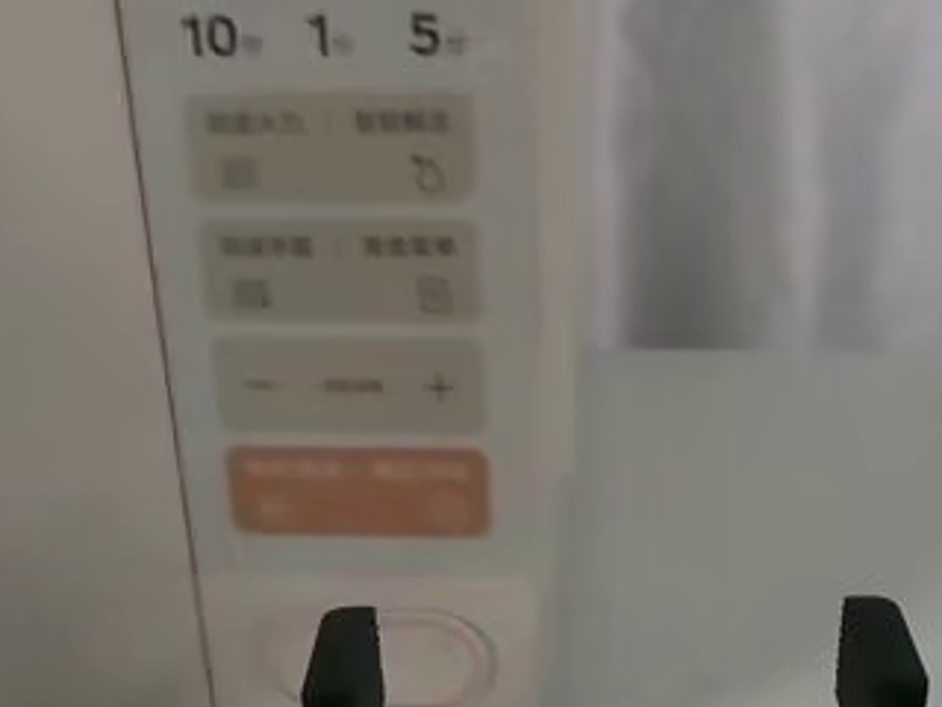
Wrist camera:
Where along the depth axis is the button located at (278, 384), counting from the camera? 0.252 m
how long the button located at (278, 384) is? 0.058 m
